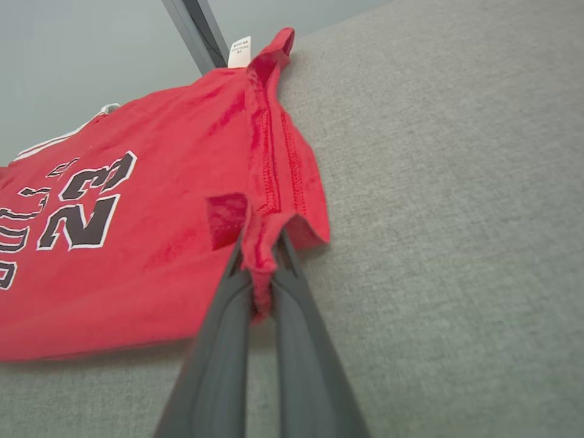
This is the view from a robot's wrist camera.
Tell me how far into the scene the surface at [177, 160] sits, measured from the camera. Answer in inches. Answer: 8.6 in
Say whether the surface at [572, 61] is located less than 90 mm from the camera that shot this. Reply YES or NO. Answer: NO
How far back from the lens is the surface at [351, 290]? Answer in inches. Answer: 5.0 in
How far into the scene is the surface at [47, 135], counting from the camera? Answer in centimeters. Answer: 70.3 cm
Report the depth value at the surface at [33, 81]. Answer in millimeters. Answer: 622 mm
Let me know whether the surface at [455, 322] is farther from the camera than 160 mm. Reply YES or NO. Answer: NO
